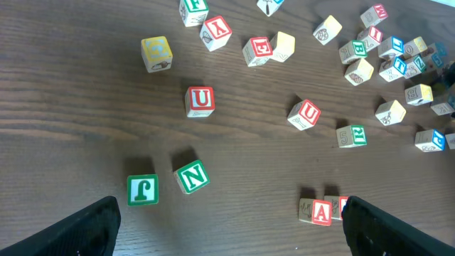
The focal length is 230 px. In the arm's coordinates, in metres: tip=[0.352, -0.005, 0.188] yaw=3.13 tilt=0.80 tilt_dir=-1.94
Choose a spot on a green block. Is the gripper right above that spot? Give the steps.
Green block: pixel (192, 176)
Spot straight below the gripper: (172, 200)
Error right in the picture ≈ 0.017 m
Error up in the picture ≈ 0.026 m
Picture right, in the arm's axes = (cos(yaw), sin(yaw)) = (cos(3.13), sin(3.13)) = (-1.000, 0.012)
Picture up, in the arm's axes = (-sin(yaw), cos(yaw)) = (-0.012, -1.000)
Move = error right × picture right + error up × picture up = 0.017 × (-1.000, 0.012) + 0.026 × (-0.012, -1.000) = (-0.017, -0.026) m
Target = tip + move = (0.352, -0.005) + (-0.017, -0.026) = (0.335, -0.031) m
Distance to move = √((-0.017)² + (-0.026)²) = 0.031 m
Lined up (within 0.02 m)? 0.031 ≥ 0.02, so no
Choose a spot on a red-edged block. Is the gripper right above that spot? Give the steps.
Red-edged block: pixel (321, 217)
Spot straight below the gripper: (172, 200)
Error right in the picture ≈ 0.188 m
Error up in the picture ≈ -0.021 m
Picture right, in the arm's axes = (cos(yaw), sin(yaw)) = (cos(3.13), sin(3.13)) = (-1.000, 0.012)
Picture up, in the arm's axes = (-sin(yaw), cos(yaw)) = (-0.012, -1.000)
Move = error right × picture right + error up × picture up = 0.188 × (-1.000, 0.012) + (-0.021) × (-0.012, -1.000) = (-0.188, 0.023) m
Target = tip + move = (0.352, -0.005) + (-0.188, 0.023) = (0.164, 0.018) m
Distance to move = √((-0.188)² + 0.023²) = 0.189 m
Lined up (within 0.02 m)? 0.189 ≥ 0.02, so no
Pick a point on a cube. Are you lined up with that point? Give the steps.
Cube: pixel (215, 34)
Spot straight below the gripper: (172, 200)
Error right in the picture ≈ 0.038 m
Error up in the picture ≈ 0.213 m
Picture right, in the arm's axes = (cos(yaw), sin(yaw)) = (cos(3.13), sin(3.13)) = (-1.000, 0.012)
Picture up, in the arm's axes = (-sin(yaw), cos(yaw)) = (-0.012, -1.000)
Move = error right × picture right + error up × picture up = 0.038 × (-1.000, 0.012) + 0.213 × (-0.012, -1.000) = (-0.041, -0.213) m
Target = tip + move = (0.352, -0.005) + (-0.041, -0.213) = (0.311, -0.218) m
Distance to move = √((-0.041)² + (-0.213)²) = 0.217 m
Lined up (within 0.02 m)? 0.217 ≥ 0.02, so no
